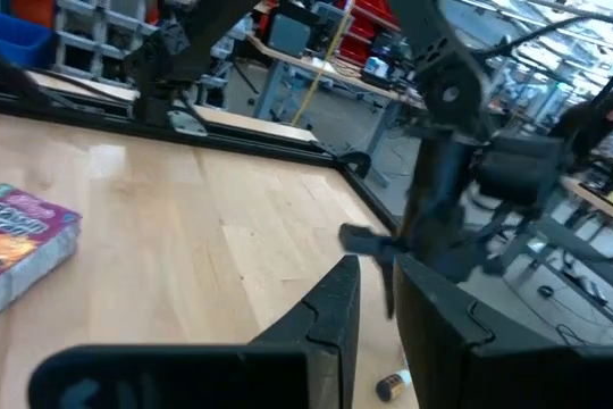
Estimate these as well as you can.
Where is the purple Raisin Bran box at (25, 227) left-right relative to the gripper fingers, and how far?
Left: 26.4 centimetres
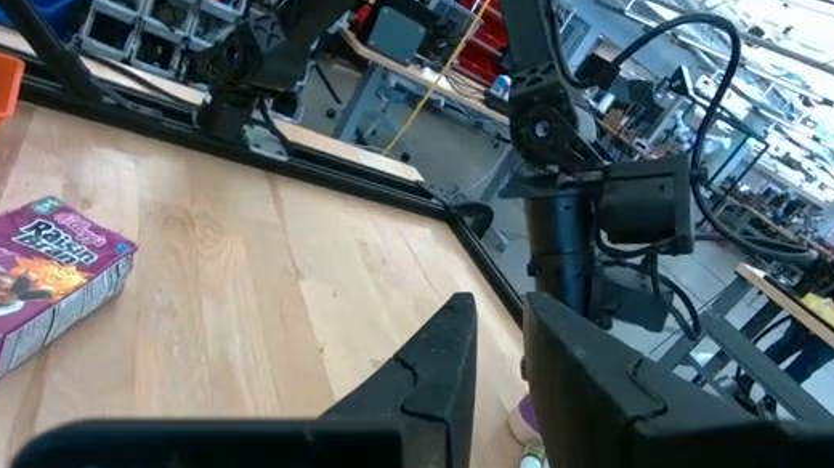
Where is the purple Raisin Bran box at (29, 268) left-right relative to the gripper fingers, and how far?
Left: 25.8 centimetres
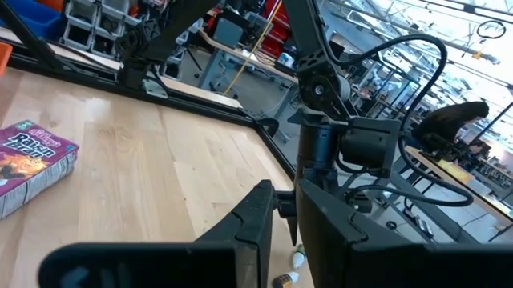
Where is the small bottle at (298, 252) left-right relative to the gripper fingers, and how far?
Right: 5.5 centimetres
